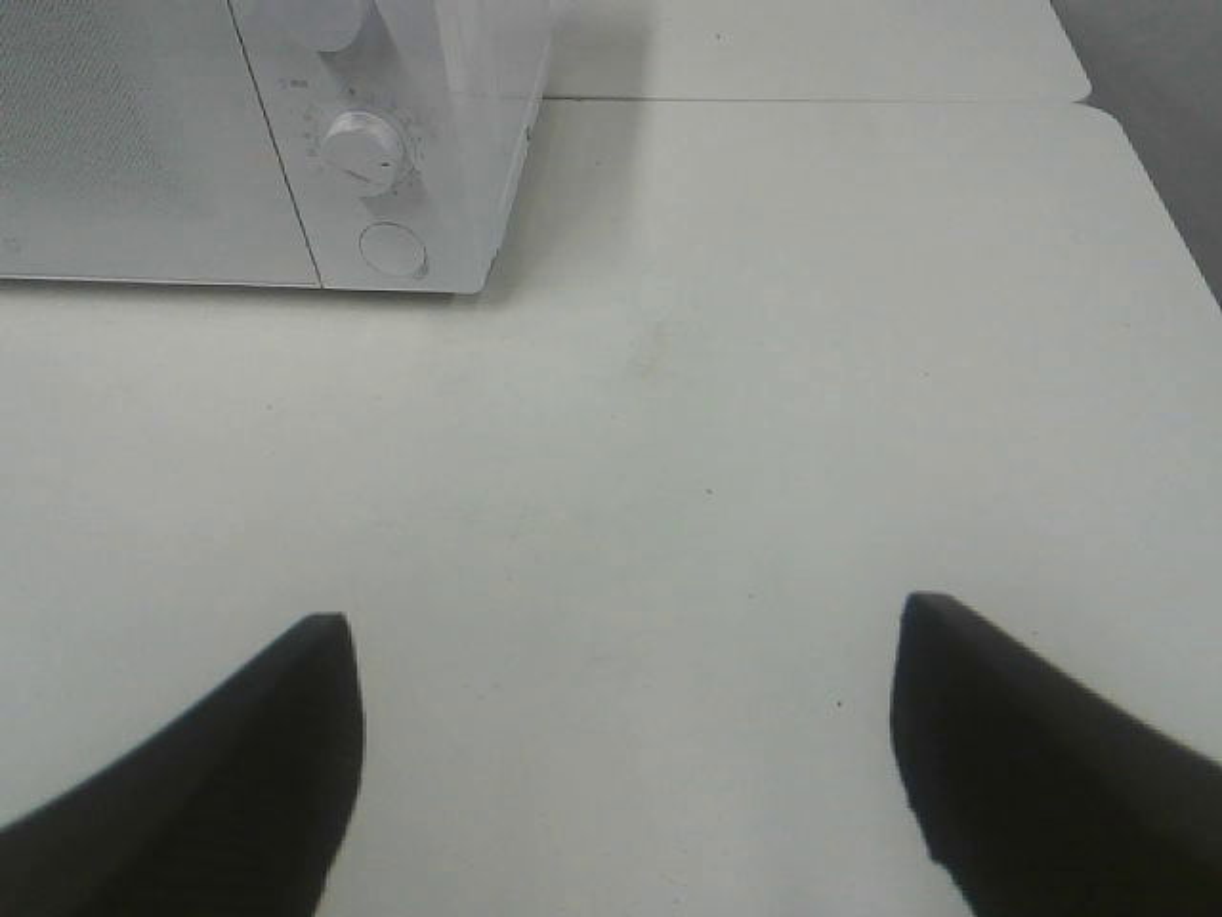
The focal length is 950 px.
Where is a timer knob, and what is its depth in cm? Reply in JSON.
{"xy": [363, 144], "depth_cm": 44.3}
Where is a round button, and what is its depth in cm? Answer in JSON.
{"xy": [392, 249], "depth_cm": 50.5}
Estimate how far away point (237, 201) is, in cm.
49.6
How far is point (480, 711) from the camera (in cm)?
38.3
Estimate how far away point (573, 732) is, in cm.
37.8
